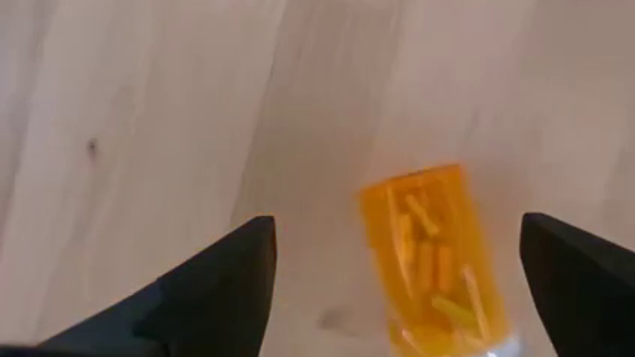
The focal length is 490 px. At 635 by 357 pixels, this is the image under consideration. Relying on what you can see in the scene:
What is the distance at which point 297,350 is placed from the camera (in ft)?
0.702

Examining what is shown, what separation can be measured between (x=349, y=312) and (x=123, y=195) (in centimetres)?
11.0

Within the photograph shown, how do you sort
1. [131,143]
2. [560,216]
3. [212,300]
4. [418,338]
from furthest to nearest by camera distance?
1. [131,143]
2. [560,216]
3. [418,338]
4. [212,300]

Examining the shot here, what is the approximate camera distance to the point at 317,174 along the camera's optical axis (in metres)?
0.206

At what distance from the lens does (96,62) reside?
0.218 metres

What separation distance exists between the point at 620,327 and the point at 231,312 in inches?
2.40

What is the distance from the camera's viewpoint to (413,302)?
168 millimetres

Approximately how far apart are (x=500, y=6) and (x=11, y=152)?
0.221 m

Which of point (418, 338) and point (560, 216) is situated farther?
point (560, 216)

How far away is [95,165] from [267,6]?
0.336 ft

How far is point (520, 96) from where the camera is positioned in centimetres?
19.0

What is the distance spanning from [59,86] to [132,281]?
91 mm

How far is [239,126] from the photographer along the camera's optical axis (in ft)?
0.688

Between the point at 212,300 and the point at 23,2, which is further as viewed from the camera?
the point at 23,2

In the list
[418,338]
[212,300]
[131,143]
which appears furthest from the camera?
[131,143]

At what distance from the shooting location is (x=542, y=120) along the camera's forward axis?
0.190m

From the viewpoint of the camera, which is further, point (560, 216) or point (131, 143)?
point (131, 143)

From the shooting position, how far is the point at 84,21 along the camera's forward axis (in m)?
0.217

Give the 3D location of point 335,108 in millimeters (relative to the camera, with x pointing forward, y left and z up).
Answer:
(203, -8, 29)

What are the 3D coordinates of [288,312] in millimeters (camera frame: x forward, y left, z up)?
(213, 12, -57)

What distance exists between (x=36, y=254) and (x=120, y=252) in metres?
0.040

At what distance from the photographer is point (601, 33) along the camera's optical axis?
0.602 feet

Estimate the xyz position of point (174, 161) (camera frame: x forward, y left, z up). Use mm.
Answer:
(216, 61, 8)
